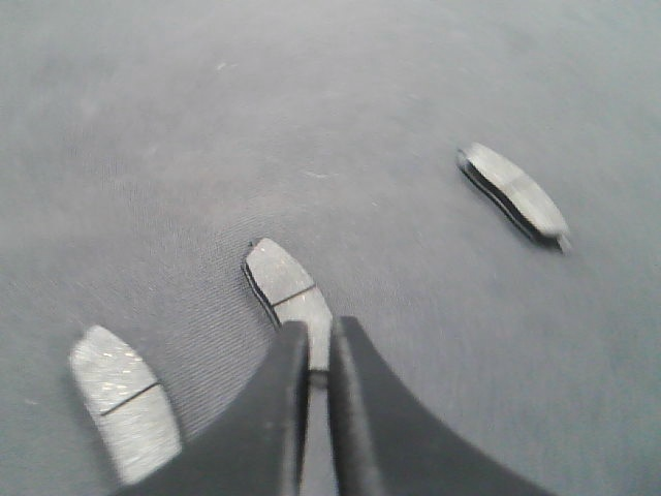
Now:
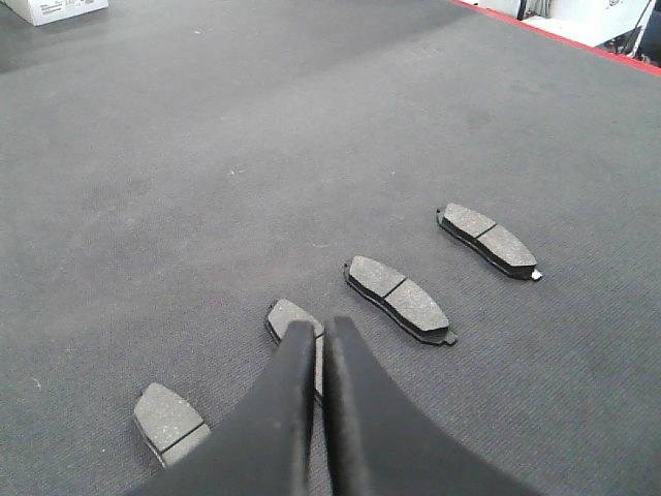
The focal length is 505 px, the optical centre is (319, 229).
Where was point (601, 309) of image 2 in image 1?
[632, 295]
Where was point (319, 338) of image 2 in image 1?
[306, 293]
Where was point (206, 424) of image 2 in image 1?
[160, 384]
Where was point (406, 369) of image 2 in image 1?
[403, 341]
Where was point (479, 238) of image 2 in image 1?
[506, 191]
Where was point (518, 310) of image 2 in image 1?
[540, 285]
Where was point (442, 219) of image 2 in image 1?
[466, 163]
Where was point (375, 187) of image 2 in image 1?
[390, 110]
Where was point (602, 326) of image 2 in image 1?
[631, 316]
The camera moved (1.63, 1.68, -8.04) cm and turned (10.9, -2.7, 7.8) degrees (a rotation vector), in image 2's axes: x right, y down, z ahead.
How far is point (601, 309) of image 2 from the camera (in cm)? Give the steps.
Match in image 1: (632, 295)
Lens distortion: small
Corrected for the turn = (632, 295) rotated by (-10.9, 2.7, -7.8) degrees = (692, 351)
Parallax in x = 692 - 601 = 91 px
Pixels from centre = 692 - 319 = 373 px
Depth = (focal length × move right - pixels from centre × move ahead) / parallax = (505 × 1.63 - 373 × (-8.04)) / 91 = (823.15 - (-2998.92)) / 91 = 3822.07 / 91 = 42.0 cm
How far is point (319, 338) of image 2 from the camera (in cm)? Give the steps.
Match in image 1: (306, 293)
Lens distortion: small
Corrected for the turn = (306, 293) rotated by (-10.9, 2.7, -7.8) degrees = (346, 394)
Parallax in y = 394 - 338 = 56 px
Pixels from centre = 394 - 229 = 165 px
Depth = (focal length × move down - pixels from centre × move ahead) / parallax = (505 × 1.68 - 165 × (-8.04)) / 56 = (848.4 - (-1326.6)) / 56 = 2175 / 56 = 38.8 cm
